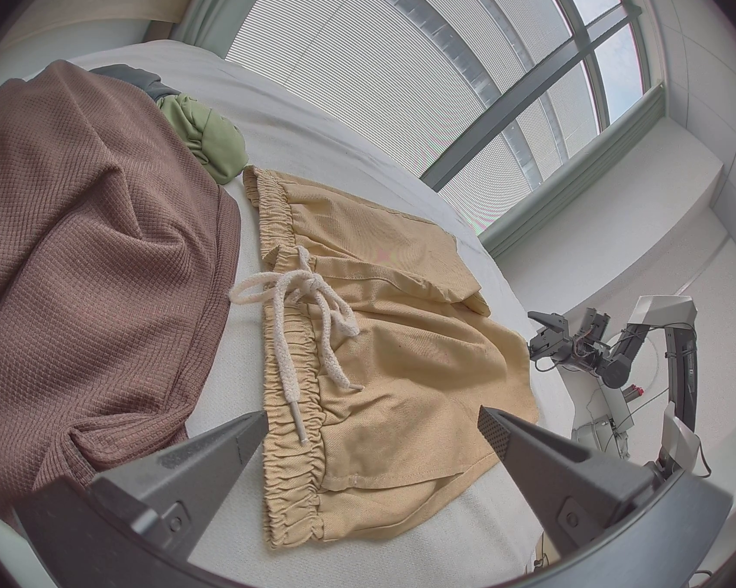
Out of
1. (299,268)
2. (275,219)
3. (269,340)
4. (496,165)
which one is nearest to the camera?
(269,340)

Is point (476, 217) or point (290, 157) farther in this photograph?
point (476, 217)

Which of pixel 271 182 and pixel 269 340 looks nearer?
pixel 269 340

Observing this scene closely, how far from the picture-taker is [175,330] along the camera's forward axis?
0.297ft

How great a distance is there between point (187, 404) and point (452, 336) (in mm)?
222

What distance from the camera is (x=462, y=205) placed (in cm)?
154.7

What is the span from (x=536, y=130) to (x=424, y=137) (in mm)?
840

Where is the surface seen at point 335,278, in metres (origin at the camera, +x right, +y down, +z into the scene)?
(-0.025, -0.012, 0.172)

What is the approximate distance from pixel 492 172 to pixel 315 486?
182.6 centimetres

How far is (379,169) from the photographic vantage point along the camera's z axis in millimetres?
634

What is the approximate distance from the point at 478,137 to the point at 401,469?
161.1 centimetres

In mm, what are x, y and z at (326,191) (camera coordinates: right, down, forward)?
(-46, -117, 239)

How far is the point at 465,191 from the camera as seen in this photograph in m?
1.45

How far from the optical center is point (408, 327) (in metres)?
0.19

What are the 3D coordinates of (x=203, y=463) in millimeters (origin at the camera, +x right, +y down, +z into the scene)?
(-47, 48, 44)

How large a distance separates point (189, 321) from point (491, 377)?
0.34 metres

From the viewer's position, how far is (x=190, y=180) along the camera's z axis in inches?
5.82

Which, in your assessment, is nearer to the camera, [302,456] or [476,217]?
[302,456]

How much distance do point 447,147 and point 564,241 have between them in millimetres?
1264

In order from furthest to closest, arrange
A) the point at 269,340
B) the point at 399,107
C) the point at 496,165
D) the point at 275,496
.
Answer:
the point at 496,165, the point at 399,107, the point at 269,340, the point at 275,496

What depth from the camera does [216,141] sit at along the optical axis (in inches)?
6.65

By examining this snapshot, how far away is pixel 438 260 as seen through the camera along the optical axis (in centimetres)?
35.8

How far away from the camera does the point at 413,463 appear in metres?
0.13
